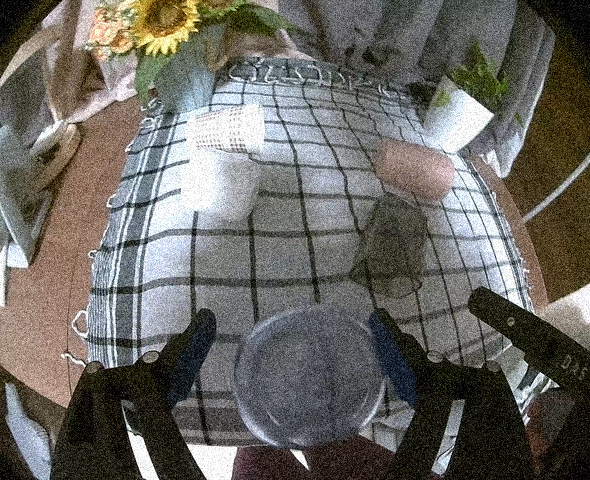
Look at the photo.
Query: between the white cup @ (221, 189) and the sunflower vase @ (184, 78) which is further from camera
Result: The sunflower vase
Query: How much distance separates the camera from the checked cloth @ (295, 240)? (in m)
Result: ~0.236 m
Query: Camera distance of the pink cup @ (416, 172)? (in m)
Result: ~0.256 m
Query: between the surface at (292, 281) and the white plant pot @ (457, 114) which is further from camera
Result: The white plant pot @ (457, 114)
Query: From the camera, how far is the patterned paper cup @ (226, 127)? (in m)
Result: ~0.228 m
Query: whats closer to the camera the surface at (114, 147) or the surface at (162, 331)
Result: The surface at (162, 331)
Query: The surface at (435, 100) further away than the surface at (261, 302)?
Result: Yes
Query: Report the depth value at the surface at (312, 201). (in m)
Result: ~0.260 m
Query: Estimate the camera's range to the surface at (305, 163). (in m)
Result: ~0.286 m
